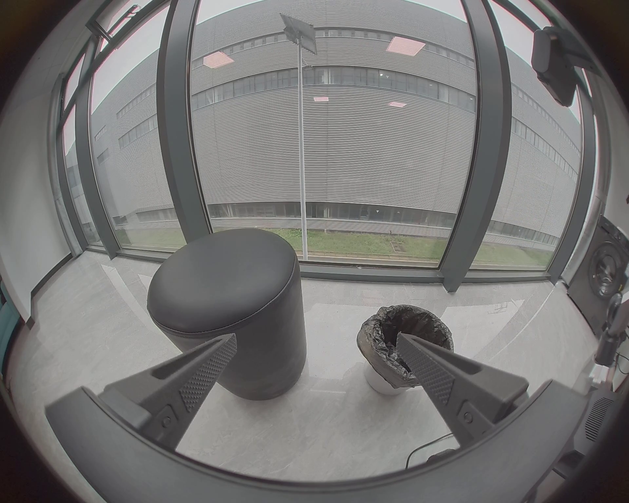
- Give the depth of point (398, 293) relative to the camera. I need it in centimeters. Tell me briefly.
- In this image, the depth of point (398, 293) is roughly 83.8 centimeters.
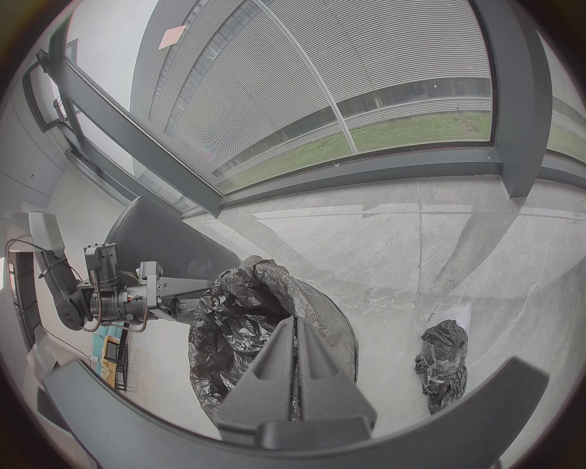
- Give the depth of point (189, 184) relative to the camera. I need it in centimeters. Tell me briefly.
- In this image, the depth of point (189, 184) is roughly 91.3 centimeters.
